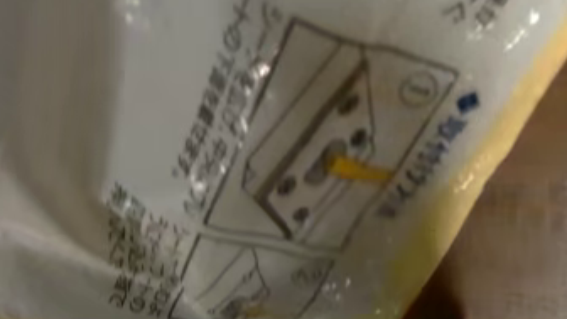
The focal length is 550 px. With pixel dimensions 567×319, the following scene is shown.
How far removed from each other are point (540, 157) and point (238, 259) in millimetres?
53

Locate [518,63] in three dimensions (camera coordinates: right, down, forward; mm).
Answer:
(35, -14, 79)

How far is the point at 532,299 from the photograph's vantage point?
0.091 metres

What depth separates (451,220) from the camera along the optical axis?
0.090 metres

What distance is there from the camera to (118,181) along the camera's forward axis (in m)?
0.094

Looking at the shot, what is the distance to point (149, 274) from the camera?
99mm

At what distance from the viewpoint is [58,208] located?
0.100 meters

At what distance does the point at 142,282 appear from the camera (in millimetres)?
99

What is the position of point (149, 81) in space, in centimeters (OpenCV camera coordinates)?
(-2.1, -1.2, 8.9)

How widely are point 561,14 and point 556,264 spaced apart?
0.136 ft

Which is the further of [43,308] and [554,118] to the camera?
[43,308]

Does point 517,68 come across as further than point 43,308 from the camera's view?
No

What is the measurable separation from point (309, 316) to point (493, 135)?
4.5 centimetres

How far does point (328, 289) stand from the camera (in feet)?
0.311

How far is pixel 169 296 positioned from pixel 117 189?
21mm

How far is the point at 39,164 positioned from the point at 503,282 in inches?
3.27

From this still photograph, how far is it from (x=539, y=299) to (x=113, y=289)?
75 millimetres

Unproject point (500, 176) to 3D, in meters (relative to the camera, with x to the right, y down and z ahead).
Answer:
(0.036, 0.003, 0.087)

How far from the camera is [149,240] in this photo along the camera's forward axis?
9.6 centimetres

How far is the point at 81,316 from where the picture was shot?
10.7cm
